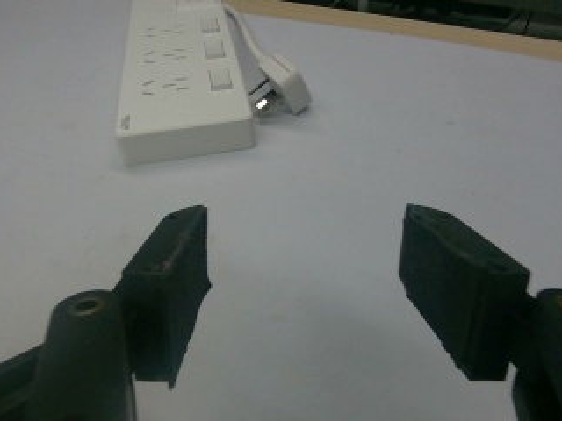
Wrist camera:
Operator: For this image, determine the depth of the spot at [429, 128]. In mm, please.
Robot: 266 millimeters
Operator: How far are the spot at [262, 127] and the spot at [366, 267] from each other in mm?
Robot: 128 millimeters
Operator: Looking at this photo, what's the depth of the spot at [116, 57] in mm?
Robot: 341 millimeters
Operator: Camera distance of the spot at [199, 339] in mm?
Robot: 168 millimeters
